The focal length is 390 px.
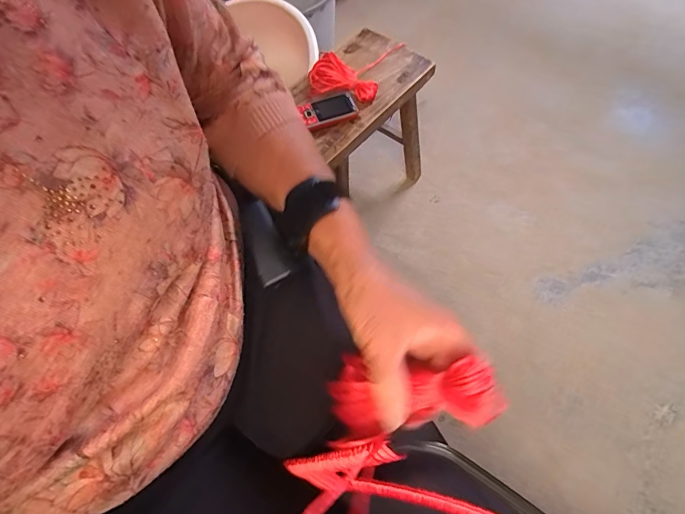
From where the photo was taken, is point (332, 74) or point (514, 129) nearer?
point (332, 74)

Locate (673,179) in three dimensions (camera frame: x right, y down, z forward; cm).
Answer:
(89.1, -20.9, 104.7)

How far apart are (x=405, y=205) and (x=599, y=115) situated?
70.5 cm

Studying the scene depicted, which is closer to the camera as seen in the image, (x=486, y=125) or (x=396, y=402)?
(x=396, y=402)

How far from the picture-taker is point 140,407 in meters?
0.23

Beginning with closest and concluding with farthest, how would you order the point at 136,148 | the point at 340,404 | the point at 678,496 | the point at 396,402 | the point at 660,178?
the point at 136,148 < the point at 396,402 < the point at 340,404 < the point at 678,496 < the point at 660,178

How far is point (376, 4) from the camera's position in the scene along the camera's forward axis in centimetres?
162.9

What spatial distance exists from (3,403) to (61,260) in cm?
6.8

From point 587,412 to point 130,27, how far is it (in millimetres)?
922

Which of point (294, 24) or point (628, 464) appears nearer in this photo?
point (628, 464)

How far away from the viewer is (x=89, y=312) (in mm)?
196

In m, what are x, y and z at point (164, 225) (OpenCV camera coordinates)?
(-0.100, -0.018, 0.219)

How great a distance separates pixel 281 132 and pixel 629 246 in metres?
0.98

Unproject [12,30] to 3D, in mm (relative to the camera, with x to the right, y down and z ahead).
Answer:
(-138, -95, 163)

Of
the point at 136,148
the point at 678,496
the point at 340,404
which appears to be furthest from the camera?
the point at 678,496

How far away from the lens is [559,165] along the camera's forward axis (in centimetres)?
108.0

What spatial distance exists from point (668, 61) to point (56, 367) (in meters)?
1.87

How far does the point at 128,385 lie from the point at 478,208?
36.67 inches

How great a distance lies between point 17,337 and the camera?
17.5 cm

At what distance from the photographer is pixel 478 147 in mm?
1110

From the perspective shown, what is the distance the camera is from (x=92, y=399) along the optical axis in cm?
21.2

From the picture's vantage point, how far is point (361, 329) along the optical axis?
27.5 cm

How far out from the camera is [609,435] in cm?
74.4
